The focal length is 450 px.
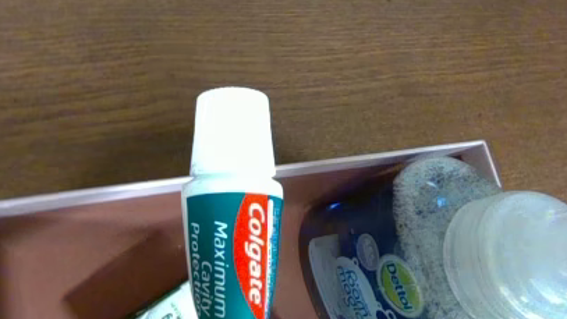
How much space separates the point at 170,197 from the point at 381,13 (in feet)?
0.757

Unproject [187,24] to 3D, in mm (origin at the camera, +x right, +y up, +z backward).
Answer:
(-57, 80, -270)

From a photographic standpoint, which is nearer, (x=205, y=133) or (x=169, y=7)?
(x=205, y=133)

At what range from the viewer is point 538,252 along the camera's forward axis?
128 millimetres

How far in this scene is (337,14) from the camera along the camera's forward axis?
31.2cm

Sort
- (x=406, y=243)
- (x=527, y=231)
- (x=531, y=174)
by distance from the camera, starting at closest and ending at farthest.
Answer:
(x=527, y=231) < (x=406, y=243) < (x=531, y=174)

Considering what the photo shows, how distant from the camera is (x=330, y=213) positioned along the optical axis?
0.218 m

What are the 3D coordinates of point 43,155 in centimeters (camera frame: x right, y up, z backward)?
(-12.0, 0.2, -21.6)

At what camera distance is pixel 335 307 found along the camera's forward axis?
0.700 ft

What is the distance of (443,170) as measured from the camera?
0.552 ft

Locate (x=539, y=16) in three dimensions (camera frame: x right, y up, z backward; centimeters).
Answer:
(19.8, 11.1, -38.2)

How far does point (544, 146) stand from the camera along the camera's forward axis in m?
0.338

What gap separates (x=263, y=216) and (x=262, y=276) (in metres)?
0.011

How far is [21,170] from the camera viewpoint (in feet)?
0.688

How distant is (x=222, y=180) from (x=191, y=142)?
166mm

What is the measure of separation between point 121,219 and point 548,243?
149 mm

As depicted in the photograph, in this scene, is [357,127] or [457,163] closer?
[457,163]

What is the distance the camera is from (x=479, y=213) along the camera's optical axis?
14.2 centimetres

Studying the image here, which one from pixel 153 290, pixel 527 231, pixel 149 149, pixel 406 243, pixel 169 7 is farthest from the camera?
pixel 169 7

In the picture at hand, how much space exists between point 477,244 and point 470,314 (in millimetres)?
24

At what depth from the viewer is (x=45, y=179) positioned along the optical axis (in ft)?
0.697

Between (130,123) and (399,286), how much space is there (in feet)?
0.516

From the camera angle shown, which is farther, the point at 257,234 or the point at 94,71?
the point at 94,71
